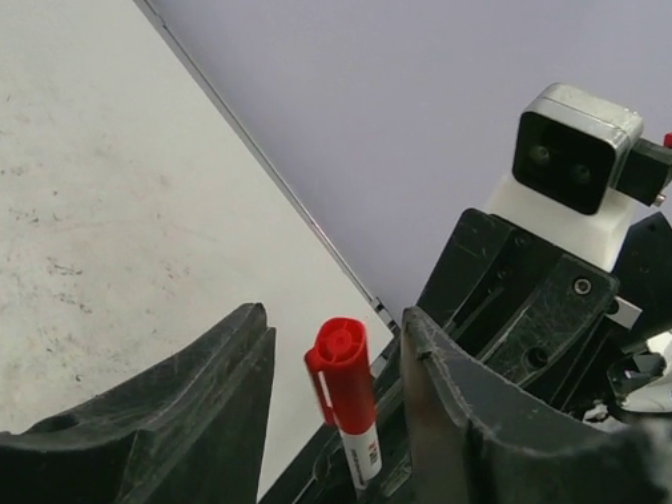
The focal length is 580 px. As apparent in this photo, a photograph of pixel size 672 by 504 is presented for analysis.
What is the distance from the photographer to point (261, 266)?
0.685m

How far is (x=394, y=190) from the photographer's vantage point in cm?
81.9

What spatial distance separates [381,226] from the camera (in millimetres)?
843

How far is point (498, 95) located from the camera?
28.40 inches

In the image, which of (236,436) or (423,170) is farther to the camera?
(423,170)

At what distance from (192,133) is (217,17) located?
0.238 metres

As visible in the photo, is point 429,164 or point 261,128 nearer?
point 429,164

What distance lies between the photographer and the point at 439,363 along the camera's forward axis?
100mm

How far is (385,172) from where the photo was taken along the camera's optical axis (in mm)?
817

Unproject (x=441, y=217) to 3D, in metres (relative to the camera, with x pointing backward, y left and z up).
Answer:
(-0.799, -0.147, 0.048)

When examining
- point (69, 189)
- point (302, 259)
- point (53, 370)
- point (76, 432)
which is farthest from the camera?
point (302, 259)

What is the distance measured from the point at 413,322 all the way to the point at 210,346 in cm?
4.4

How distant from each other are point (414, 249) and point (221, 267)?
0.308 m

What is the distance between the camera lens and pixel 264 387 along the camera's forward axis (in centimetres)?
13.3

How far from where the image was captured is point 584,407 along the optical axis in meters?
0.329

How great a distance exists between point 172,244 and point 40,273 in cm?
14.6

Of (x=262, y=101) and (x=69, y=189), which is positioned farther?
(x=262, y=101)

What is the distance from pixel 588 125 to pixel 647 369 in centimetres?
20.7

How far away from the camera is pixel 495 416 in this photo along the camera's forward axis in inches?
3.01

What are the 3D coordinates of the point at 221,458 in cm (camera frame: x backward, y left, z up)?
(-9.3, 1.8, -3.3)

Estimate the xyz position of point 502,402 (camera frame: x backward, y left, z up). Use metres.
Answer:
(-0.083, -0.024, -0.022)

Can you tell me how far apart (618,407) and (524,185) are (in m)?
0.178

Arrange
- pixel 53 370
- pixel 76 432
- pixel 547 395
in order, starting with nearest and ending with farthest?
pixel 76 432 < pixel 547 395 < pixel 53 370
